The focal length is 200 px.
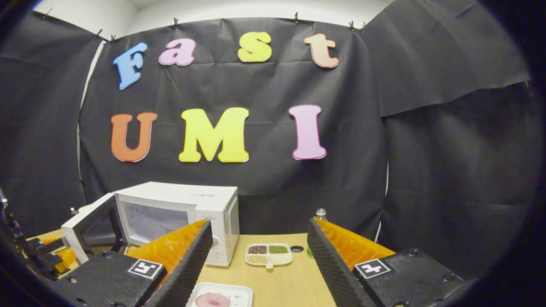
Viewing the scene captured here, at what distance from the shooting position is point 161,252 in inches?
3.36

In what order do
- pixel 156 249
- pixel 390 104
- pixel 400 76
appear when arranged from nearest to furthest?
pixel 156 249, pixel 400 76, pixel 390 104

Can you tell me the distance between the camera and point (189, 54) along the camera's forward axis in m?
0.88

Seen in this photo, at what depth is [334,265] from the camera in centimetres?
8.8

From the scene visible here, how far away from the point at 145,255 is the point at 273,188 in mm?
833

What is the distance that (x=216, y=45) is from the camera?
0.90 metres

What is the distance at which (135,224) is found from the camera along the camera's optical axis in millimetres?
520

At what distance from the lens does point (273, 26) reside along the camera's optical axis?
93.8 cm

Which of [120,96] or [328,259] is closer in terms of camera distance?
[328,259]

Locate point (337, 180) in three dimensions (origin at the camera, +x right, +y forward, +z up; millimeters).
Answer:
(335, 926, -157)

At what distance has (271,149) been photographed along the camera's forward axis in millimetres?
915

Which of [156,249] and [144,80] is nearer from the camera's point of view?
[156,249]

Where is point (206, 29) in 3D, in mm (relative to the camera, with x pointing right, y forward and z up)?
(-395, 891, 887)

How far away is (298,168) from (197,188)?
0.47 m

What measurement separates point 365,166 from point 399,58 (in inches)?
26.60

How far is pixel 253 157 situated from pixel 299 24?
39.86 inches

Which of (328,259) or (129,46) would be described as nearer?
(328,259)

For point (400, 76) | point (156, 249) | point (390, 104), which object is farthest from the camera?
point (390, 104)

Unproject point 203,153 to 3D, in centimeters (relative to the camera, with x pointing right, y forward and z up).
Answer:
(-34.8, 90.5, 0.0)

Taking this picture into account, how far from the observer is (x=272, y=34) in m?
0.94

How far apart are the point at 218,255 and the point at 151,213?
28.7 centimetres

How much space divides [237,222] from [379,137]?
2.799ft

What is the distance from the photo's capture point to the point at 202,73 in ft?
2.92
